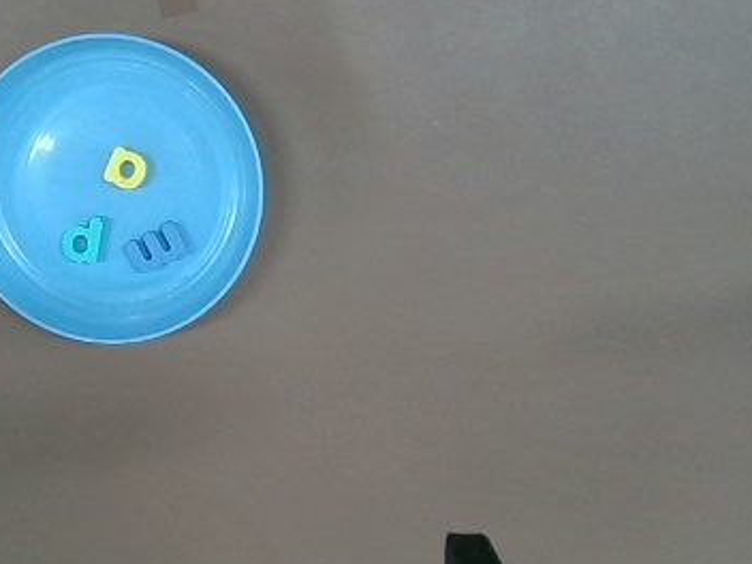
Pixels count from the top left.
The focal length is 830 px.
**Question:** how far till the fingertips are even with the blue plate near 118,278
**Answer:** Around 39.0 cm

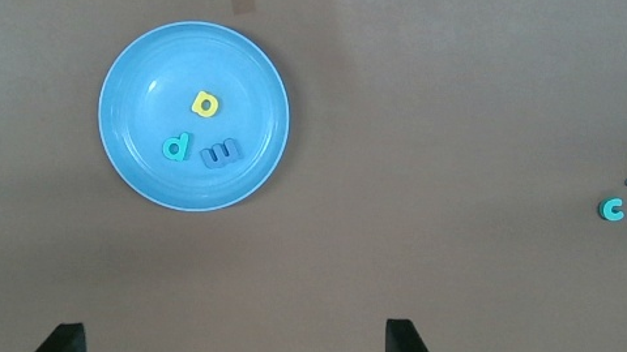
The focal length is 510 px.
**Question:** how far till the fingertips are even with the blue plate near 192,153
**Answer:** Around 38.7 cm

